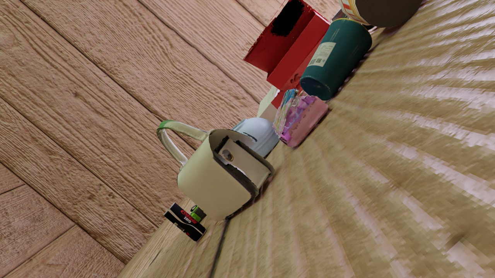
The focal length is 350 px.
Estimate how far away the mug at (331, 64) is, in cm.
58.2
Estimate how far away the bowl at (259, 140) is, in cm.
76.5
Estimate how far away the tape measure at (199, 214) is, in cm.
87.1
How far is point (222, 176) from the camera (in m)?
0.504
